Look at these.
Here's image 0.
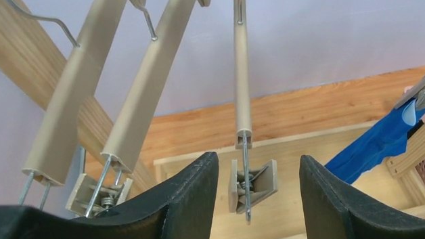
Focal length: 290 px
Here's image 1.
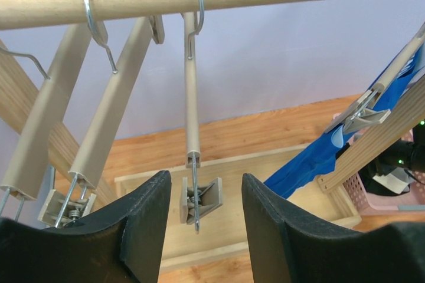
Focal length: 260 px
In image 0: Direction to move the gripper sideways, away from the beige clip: right.
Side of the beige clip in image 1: left.
